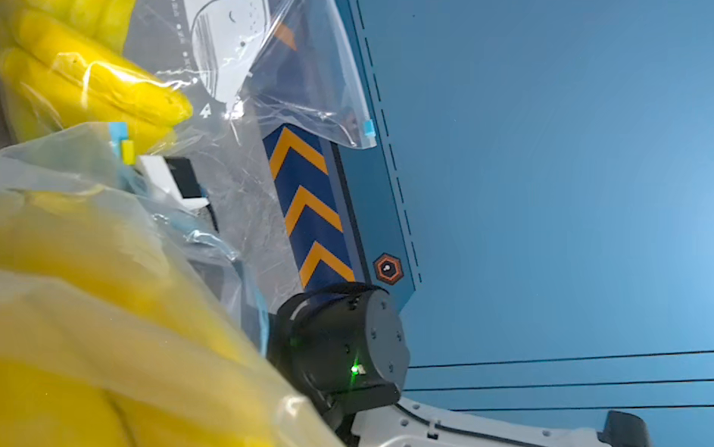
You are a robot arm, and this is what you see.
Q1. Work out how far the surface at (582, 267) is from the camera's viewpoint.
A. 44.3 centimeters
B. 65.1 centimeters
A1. B

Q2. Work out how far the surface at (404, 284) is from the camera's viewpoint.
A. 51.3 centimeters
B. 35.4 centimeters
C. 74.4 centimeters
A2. C

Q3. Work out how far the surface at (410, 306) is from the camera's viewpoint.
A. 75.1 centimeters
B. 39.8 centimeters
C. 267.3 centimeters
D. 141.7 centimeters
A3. A

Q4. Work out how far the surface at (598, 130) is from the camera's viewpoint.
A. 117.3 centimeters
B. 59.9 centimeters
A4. B

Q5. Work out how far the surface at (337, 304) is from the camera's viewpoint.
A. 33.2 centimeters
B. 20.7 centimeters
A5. A

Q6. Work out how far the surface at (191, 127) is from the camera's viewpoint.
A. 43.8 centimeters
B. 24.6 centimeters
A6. A

